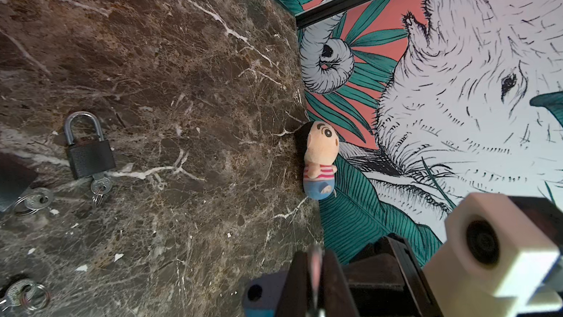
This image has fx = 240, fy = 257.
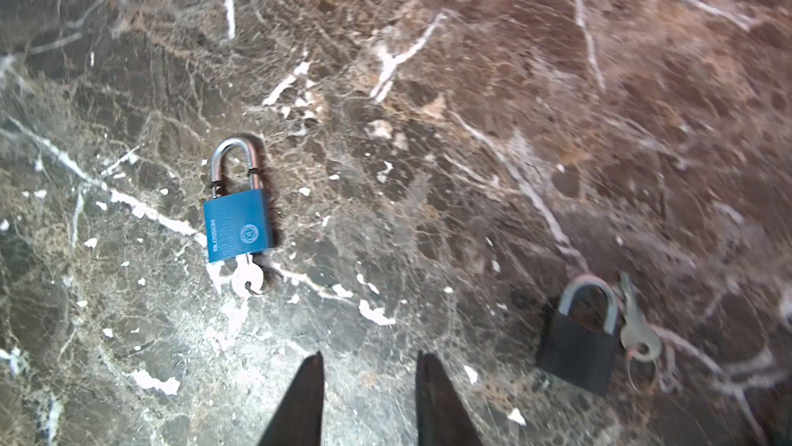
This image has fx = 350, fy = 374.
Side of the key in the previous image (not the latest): left.
